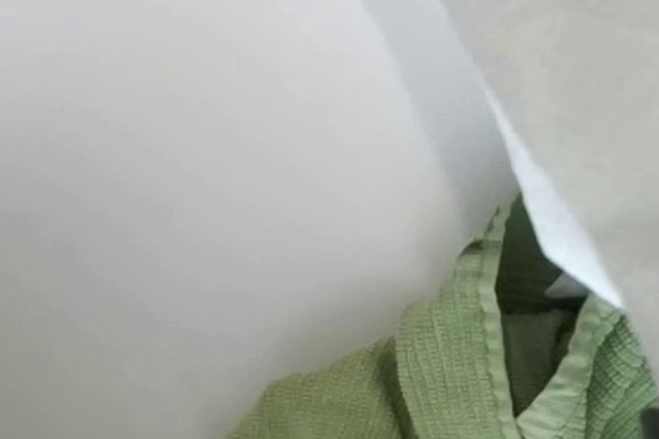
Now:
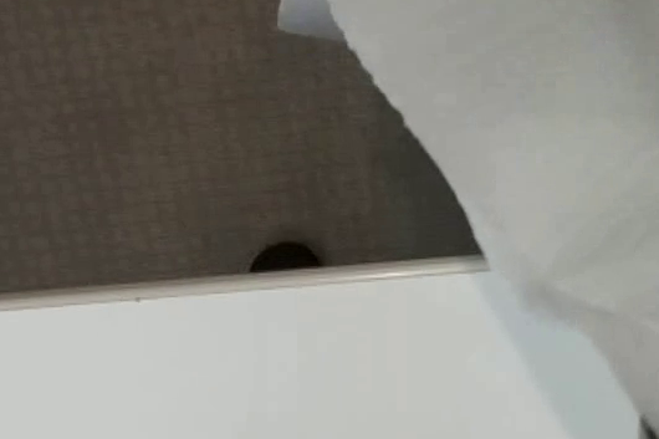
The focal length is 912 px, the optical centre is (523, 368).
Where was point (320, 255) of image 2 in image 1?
out of view
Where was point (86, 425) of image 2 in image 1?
out of view
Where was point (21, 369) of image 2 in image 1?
out of view
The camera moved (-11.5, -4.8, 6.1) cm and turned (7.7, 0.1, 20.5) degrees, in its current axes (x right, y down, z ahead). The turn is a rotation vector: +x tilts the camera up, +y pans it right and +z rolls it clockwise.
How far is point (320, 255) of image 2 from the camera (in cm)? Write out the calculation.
Same point in image 1: out of view, so can't triangulate
Depth ~ 101.8 cm
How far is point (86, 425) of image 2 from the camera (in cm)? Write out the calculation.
Same point in image 1: out of view, so can't triangulate
Depth ~ 26.2 cm
